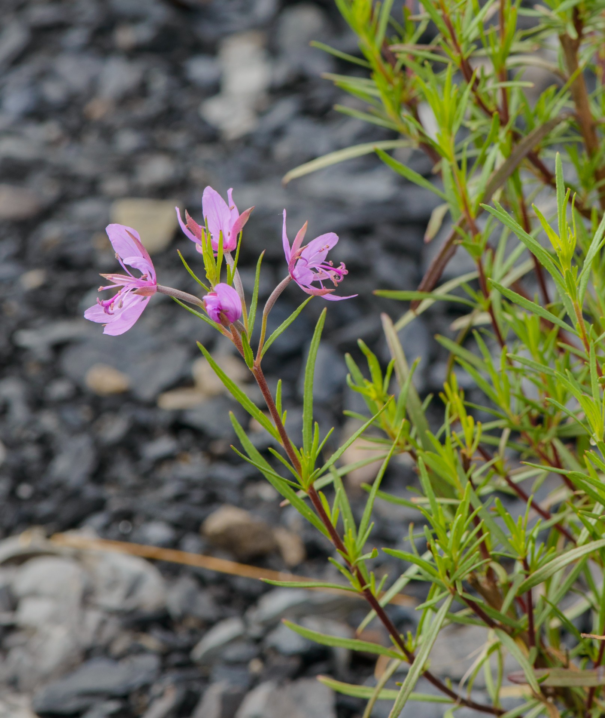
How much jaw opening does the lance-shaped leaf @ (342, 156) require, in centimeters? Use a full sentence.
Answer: The lance-shaped leaf @ (342, 156) measures 0.4cm across.
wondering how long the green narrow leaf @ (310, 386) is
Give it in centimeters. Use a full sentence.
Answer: From one end to the other, the green narrow leaf @ (310, 386) is roughly 3.5cm.
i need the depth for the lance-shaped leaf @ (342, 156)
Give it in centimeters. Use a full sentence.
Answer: The lance-shaped leaf @ (342, 156) appears at a camera distance of 34.5cm.
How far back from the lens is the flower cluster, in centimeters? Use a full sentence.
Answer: The flower cluster is at a depth of 23.8cm.
